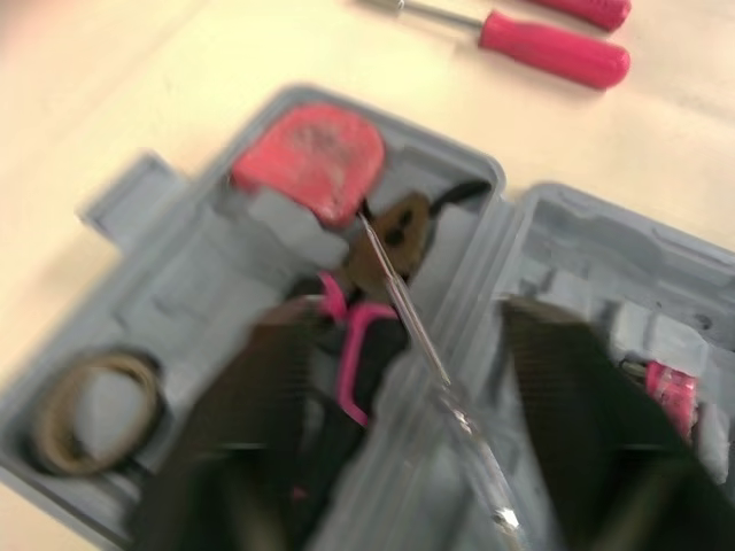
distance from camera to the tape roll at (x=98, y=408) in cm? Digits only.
15.4
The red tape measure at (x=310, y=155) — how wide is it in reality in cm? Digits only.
5.5
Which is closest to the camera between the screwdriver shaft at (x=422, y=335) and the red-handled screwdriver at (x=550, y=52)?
screwdriver shaft
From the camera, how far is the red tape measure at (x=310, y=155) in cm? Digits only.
19.9
